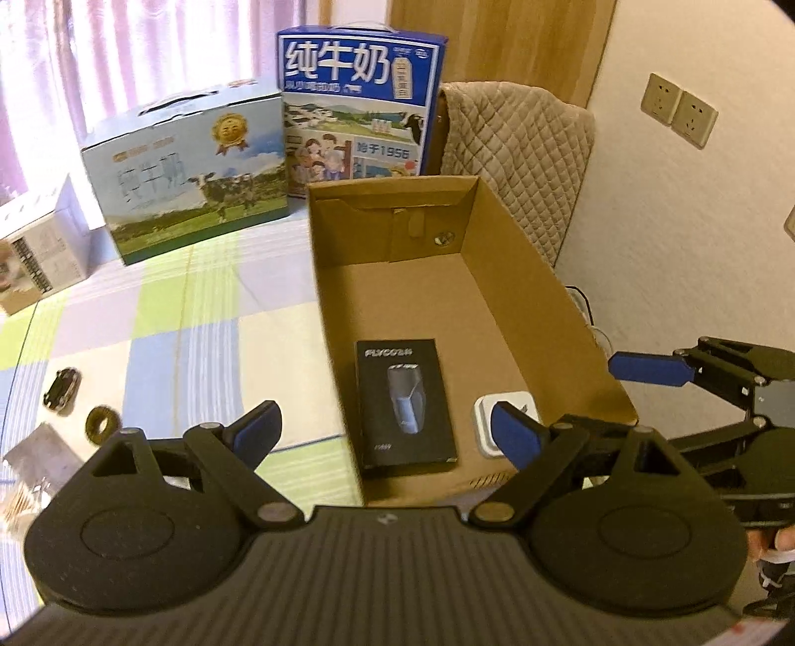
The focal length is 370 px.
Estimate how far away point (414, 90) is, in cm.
41.2
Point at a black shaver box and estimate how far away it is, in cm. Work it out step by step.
Position in the image: (407, 429)
Opposite edges: (360, 408), (447, 404)
Size in pixels = √((447 − 360)² + (408 − 404)²) = 87 px
Real size ≈ 7.7 cm
Distance from the camera = focal length × real size ÷ size in pixels = 370 × 7.7 ÷ 87 = 32.7 cm
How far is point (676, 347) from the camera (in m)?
0.61
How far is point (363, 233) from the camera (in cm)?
45.2
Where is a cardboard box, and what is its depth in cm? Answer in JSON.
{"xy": [183, 169], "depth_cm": 40.1}
